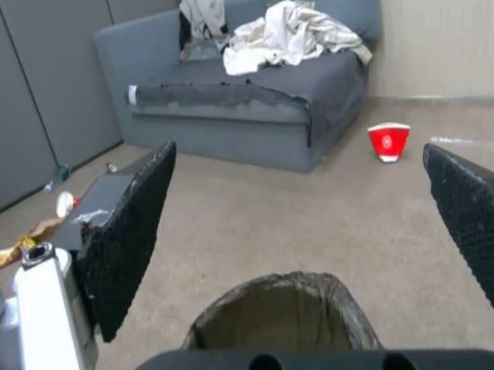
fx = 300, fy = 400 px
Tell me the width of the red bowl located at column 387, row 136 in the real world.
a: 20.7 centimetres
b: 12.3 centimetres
b
